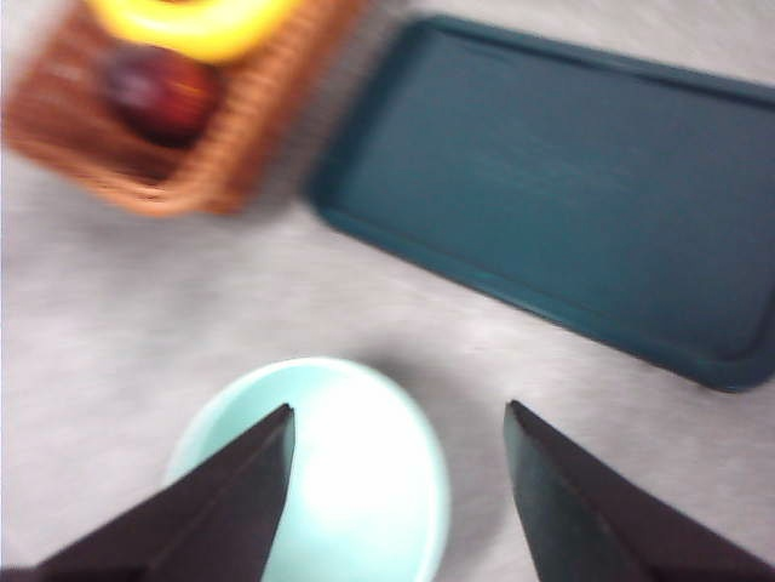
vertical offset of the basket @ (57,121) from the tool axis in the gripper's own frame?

For the arm to point straight at the basket @ (57,121), its up/down shift in the gripper frame is 4.3 cm up.

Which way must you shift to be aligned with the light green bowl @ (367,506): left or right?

That's left.

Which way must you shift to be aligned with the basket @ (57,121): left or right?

That's left.

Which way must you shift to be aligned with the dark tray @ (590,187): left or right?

That's right.

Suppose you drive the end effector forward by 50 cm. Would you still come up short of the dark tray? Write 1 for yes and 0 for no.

0

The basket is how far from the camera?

Close to 38.1 cm.

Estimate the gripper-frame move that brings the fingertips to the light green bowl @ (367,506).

Shift 1.5 cm left, 12.5 cm down and 10.9 cm forward.

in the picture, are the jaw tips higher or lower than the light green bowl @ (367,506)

In the picture, the jaw tips appear higher than the light green bowl @ (367,506).

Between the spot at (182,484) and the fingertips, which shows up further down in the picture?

In the picture, the spot at (182,484) appears further down.

